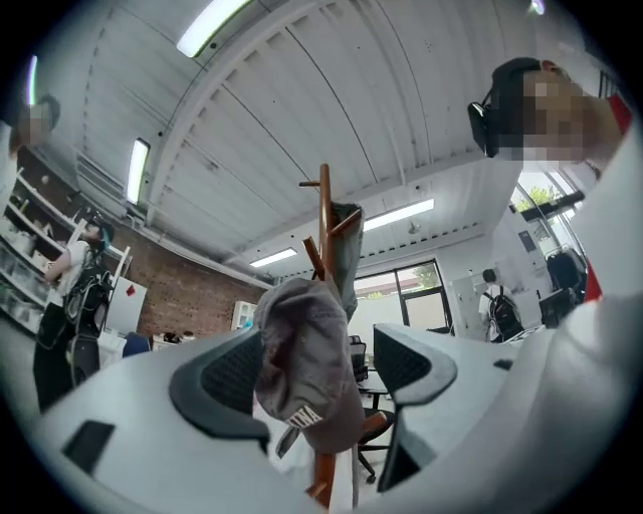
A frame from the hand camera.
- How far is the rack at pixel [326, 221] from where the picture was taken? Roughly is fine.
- 0.3 m
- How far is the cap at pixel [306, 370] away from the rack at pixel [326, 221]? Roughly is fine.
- 0.3 m
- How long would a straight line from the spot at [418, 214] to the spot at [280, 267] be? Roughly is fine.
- 3.5 m
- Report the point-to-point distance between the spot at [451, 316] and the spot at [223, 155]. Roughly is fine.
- 4.4 m
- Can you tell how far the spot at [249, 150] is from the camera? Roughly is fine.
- 1.4 m
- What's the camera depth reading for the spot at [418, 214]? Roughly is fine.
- 2.2 m
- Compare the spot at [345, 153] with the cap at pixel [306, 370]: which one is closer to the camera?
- the cap at pixel [306, 370]
